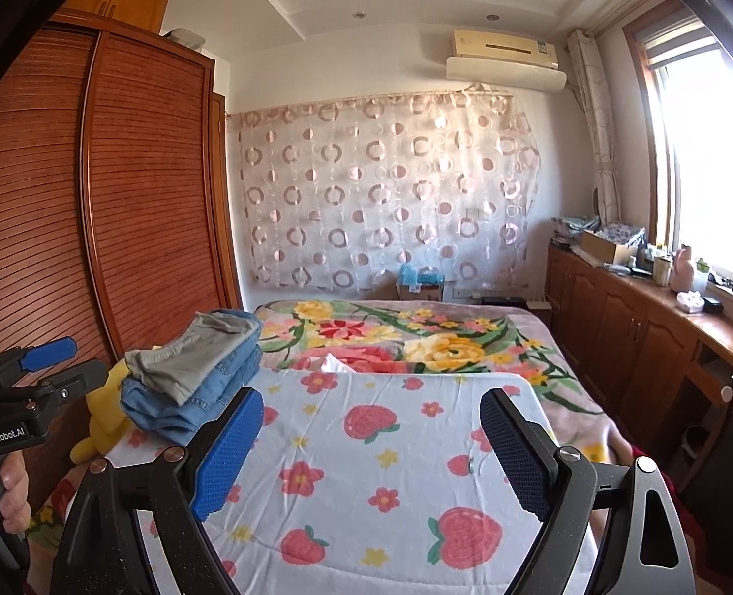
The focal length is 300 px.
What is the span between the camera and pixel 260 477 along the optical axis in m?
0.357

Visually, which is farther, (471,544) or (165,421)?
(165,421)

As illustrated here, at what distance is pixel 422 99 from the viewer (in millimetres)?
1822

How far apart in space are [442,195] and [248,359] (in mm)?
1817

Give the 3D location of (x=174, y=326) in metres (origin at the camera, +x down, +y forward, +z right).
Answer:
(0.105, 1.086, -0.759)

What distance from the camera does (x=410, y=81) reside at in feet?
5.887

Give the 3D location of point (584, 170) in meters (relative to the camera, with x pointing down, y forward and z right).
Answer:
(-0.941, 1.746, 1.547)

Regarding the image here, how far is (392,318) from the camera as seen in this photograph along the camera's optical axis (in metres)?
1.474

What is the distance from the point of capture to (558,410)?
77.5cm

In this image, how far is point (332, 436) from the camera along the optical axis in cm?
43.4

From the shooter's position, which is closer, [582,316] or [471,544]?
[471,544]

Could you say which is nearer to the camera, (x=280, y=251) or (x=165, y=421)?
(x=165, y=421)

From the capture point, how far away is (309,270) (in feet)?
7.643

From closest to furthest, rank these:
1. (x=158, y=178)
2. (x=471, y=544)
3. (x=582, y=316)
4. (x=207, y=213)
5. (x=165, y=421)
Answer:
(x=471, y=544), (x=165, y=421), (x=158, y=178), (x=207, y=213), (x=582, y=316)

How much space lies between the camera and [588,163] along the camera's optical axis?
1722 millimetres

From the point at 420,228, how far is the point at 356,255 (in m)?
0.491

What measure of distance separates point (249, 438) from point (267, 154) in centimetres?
236.5

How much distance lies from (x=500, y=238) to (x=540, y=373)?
1290 millimetres

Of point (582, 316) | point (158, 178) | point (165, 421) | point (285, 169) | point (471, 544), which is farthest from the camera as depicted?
point (285, 169)

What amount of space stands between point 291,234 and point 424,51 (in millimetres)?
1679

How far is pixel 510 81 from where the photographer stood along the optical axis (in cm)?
159.9

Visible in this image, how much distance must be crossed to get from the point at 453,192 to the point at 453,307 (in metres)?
0.879

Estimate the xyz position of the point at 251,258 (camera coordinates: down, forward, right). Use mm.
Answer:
(-314, 2375, -905)
